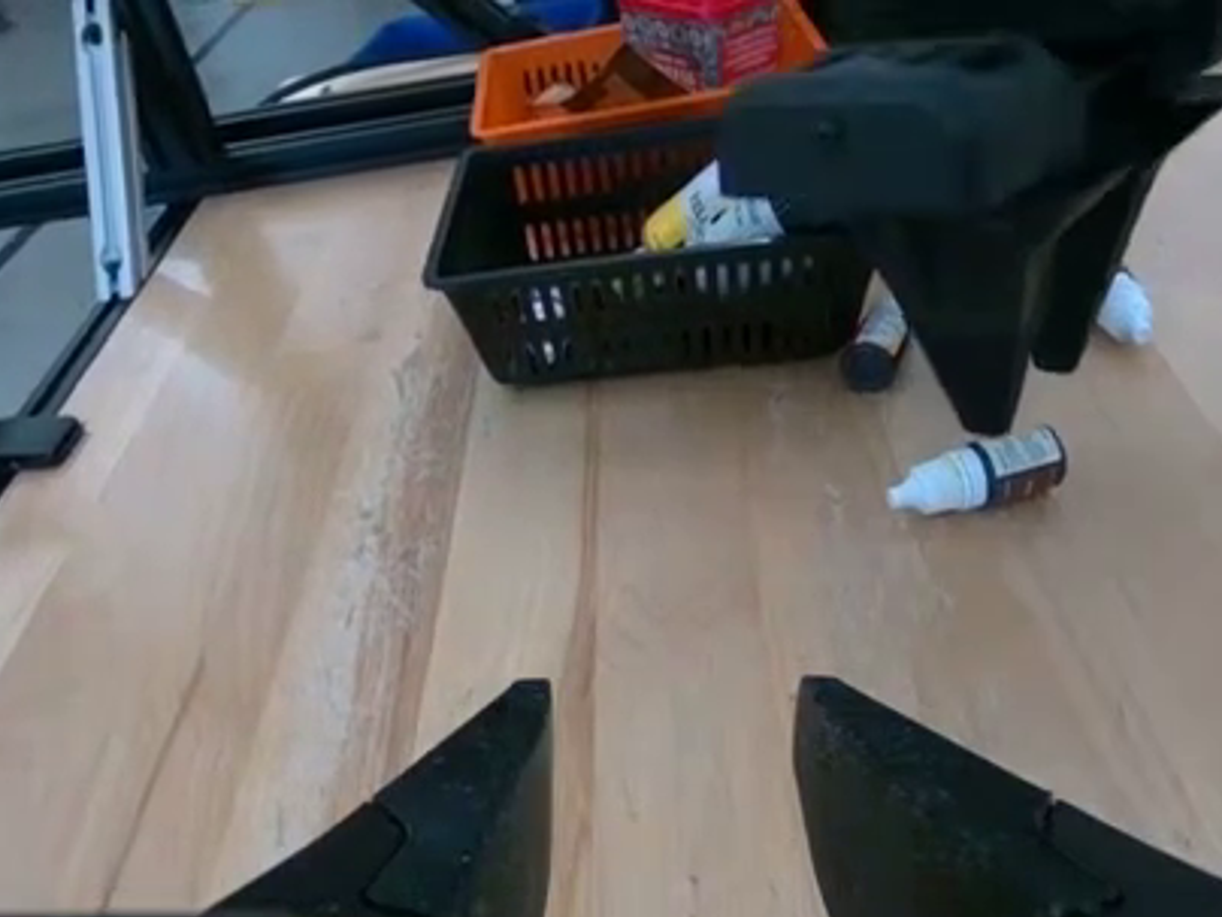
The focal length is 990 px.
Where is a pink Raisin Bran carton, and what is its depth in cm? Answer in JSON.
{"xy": [715, 59], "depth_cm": 40.8}
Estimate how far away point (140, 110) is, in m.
0.534
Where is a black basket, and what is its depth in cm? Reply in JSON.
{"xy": [582, 307], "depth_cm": 33.6}
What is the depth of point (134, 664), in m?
0.302
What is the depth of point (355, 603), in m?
0.304
